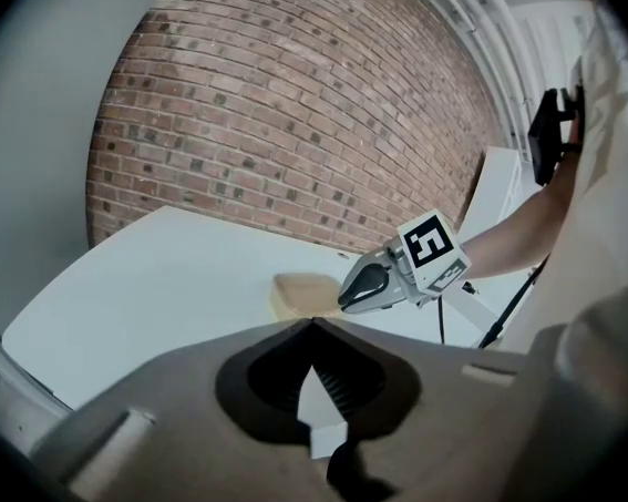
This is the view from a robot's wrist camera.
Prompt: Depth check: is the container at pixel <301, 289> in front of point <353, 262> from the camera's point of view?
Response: Yes.

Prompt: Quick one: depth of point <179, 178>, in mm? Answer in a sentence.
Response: It's about 456 mm away.

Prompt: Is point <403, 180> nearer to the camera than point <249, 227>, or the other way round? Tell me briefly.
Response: point <249, 227>

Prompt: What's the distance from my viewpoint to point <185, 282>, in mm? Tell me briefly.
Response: About 259 mm from the camera.

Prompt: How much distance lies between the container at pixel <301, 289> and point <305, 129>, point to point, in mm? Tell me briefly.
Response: Estimated: 549 mm.

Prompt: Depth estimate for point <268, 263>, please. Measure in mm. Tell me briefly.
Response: Approximately 444 mm.

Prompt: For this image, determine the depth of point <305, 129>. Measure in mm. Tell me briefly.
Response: Looks like 518 mm.

